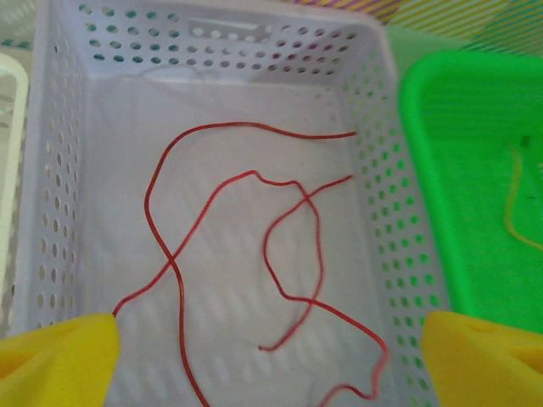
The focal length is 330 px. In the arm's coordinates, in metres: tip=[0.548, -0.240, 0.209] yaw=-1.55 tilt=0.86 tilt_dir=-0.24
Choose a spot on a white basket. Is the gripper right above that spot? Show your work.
White basket: pixel (131, 72)
Spot straight below the gripper: (201, 331)
Error right in the image ≈ -0.077 m
Error up in the image ≈ 0.212 m
Image right, in the arm's axes = (cos(yaw), sin(yaw)) = (cos(-1.55), sin(-1.55)) = (0.021, -1.000)
Image up, in the arm's axes = (-sin(yaw), cos(yaw)) = (1.000, 0.021)
Move = error right · image right + error up · image up = -0.077 · (0.021, -1.000) + 0.212 · (1.000, 0.021) = (0.210, 0.081) m
New position = tip + move = (0.548, -0.240) + (0.210, 0.081) = (0.758, -0.159) m
Distance to move = √(0.210² + 0.081²) = 0.225 m
Lined up (within 0.02 m)? 0.225 ≥ 0.02, so no
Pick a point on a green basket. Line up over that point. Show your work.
Green basket: pixel (472, 105)
Spot straight below the gripper: (201, 331)
Error right in the image ≈ 0.235 m
Error up in the image ≈ 0.200 m
Image right, in the arm's axes = (cos(yaw), sin(yaw)) = (cos(-1.55), sin(-1.55)) = (0.021, -1.000)
Image up, in the arm's axes = (-sin(yaw), cos(yaw)) = (1.000, 0.021)
Move = error right · image right + error up · image up = 0.235 · (0.021, -1.000) + 0.200 · (1.000, 0.021) = (0.205, -0.231) m
New position = tip + move = (0.548, -0.240) + (0.205, -0.231) = (0.753, -0.471) m
Distance to move = √(0.205² + (-0.231)²) = 0.309 m
Lined up before moving (within 0.02 m)? 0.309 ≥ 0.02, so no
